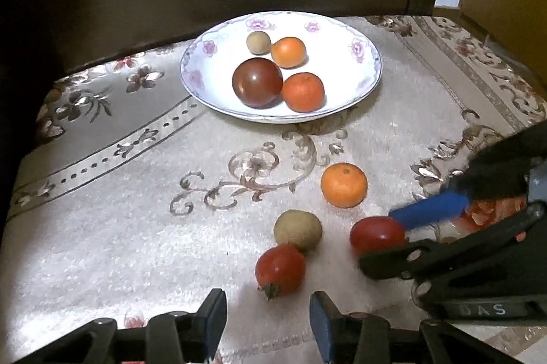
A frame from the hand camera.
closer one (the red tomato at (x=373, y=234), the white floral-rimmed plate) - The red tomato
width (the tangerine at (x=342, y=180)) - 3.1 cm
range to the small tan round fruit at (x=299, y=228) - 20.2 cm
